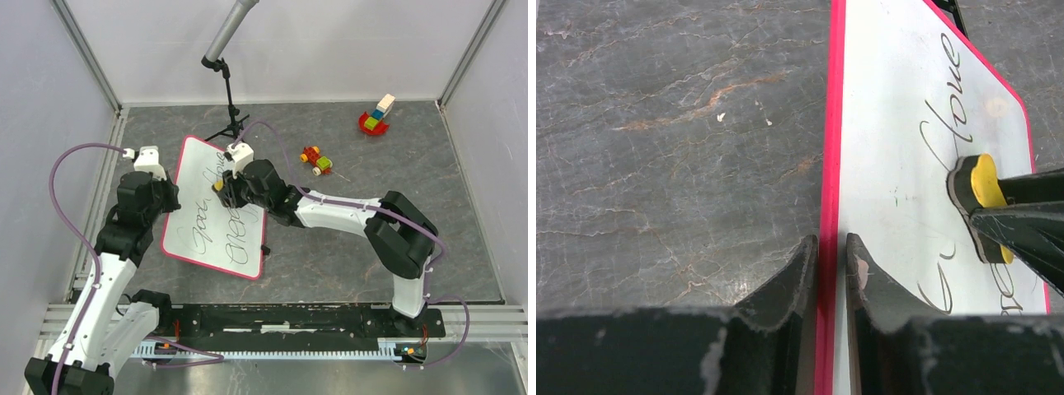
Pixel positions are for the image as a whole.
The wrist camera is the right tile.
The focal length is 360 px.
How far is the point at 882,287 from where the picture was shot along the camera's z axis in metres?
0.088

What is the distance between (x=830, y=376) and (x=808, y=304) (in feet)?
0.201

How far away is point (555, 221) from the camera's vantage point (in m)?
0.337

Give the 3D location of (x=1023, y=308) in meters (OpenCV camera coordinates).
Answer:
(0.174, 0.087, 0.259)

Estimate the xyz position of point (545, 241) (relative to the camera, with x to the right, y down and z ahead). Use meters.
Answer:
(-0.221, 0.039, 0.333)

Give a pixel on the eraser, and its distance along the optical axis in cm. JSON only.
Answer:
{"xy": [983, 182], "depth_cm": 21.0}

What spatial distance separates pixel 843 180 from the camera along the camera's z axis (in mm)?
153

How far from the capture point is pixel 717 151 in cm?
35.5

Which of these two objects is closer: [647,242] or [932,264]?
[932,264]

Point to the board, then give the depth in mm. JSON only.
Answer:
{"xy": [894, 123], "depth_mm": 185}

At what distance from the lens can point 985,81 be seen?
0.908 feet

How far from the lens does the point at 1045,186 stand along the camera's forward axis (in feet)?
0.644

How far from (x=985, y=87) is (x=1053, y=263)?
156mm

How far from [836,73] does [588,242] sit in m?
0.282

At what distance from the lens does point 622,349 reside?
0.034 metres

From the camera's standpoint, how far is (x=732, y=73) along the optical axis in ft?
1.229

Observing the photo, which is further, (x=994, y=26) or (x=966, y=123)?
(x=994, y=26)

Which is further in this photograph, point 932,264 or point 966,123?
point 966,123

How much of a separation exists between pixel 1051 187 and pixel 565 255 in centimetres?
38.1
